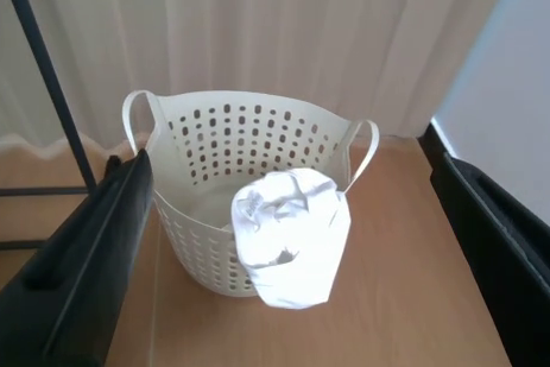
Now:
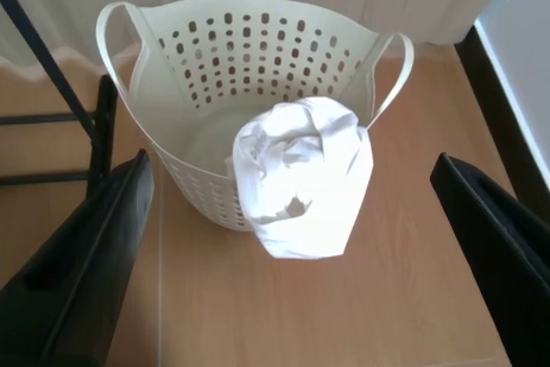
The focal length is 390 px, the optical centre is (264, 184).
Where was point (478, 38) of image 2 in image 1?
[435, 132]
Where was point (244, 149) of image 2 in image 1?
[240, 209]
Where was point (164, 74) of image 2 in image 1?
[170, 152]
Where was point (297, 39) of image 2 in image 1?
[284, 127]
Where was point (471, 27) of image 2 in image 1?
[428, 124]
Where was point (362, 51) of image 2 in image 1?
[339, 135]
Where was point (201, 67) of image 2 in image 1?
[201, 148]
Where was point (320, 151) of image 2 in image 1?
[305, 209]
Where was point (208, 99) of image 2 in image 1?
[205, 177]
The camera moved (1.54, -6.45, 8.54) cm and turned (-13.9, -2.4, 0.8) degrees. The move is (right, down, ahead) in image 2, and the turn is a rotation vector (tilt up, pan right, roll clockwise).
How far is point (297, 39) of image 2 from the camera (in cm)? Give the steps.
In image 1: (284, 127)
Lens distortion: small
Without the rotation = (284, 127) rotated by (13.9, 2.4, -0.8) degrees = (301, 24)
Shift in y = 24 - 39 = -15 px
Pixels from centre = 24 - 184 = -160 px
Depth = (focal length * move down - pixels from centre * move ahead) / shift = (390 * (-6.45) - (-160) * 8.54) / (-15) = (-2515.5 - (-1366.4)) / (-15) = -1149.1 / (-15) = 76.6 cm
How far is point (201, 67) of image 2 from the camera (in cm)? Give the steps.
In image 1: (201, 148)
Lens distortion: small
Without the rotation = (201, 148) rotated by (13.9, 2.4, -0.8) degrees = (214, 50)
Shift in y = 50 - 67 = -17 px
Pixels from centre = 50 - 184 = -134 px
Depth = (focal length * move down - pixels from centre * move ahead) / shift = (390 * (-6.45) - (-134) * 8.54) / (-17) = (-2515.5 - (-1144.36)) / (-17) = -1371.14 / (-17) = 80.7 cm
